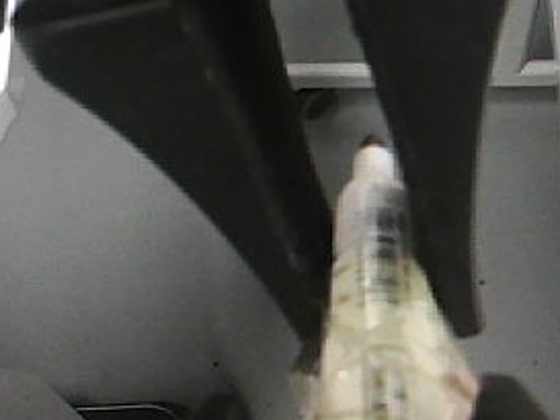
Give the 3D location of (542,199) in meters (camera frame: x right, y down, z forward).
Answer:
(0.308, -0.012, 1.157)

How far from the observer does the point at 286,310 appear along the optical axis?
0.147 meters

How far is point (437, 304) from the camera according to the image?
0.451 ft

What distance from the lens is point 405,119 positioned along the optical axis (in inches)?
4.89

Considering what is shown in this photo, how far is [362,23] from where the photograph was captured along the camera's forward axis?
116 millimetres

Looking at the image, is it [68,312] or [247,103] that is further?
[68,312]

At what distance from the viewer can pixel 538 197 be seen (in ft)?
3.797

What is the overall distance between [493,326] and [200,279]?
1.122 ft

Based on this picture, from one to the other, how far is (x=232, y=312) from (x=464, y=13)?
1.057 m

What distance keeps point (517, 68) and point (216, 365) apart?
47.9 centimetres

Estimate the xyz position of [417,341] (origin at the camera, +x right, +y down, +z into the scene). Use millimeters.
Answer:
(16, 15, 116)

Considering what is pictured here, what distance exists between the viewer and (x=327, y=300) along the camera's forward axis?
0.473 feet

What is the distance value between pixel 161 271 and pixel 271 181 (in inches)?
42.24

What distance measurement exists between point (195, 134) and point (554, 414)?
0.999 metres

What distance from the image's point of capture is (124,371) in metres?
1.146

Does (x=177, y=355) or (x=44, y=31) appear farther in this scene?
(x=177, y=355)

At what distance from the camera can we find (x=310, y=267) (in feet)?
0.464

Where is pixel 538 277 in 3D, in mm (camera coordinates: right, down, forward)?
(292, 77, 1118)

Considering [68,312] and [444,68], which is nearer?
[444,68]

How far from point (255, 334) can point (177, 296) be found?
0.343 ft

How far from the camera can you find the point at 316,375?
117mm
